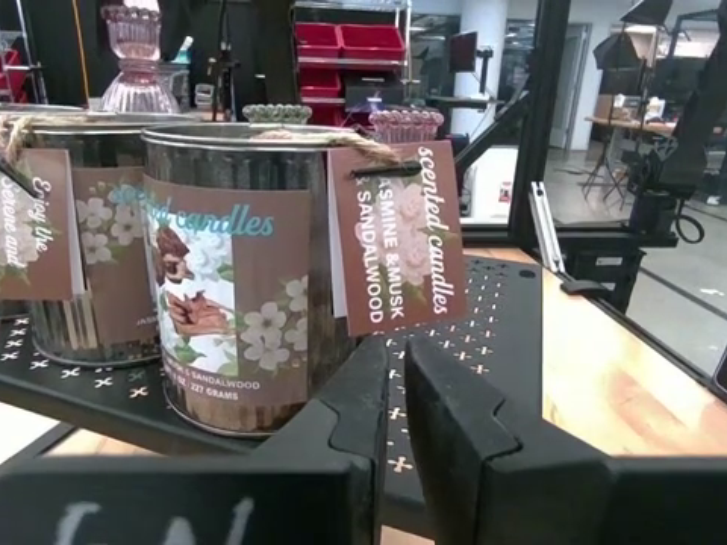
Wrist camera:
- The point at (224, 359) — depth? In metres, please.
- Around 0.144 metres.
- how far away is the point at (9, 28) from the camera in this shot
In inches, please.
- Around 147.2 inches.
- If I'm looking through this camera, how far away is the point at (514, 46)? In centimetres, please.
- Around 434.6 centimetres.
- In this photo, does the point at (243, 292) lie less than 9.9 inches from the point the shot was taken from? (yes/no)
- Yes.
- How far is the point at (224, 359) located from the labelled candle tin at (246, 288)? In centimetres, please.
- Around 2.5 centimetres.
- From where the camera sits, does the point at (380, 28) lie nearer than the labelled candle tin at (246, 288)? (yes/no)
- No.
